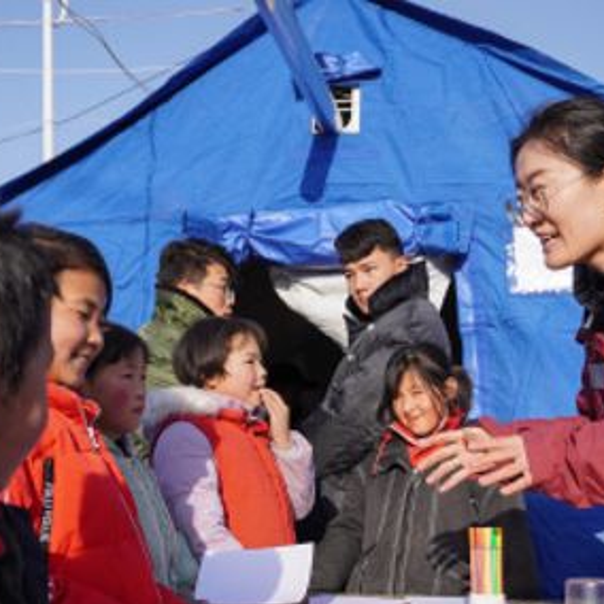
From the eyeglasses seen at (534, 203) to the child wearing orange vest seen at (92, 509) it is 0.80 m.
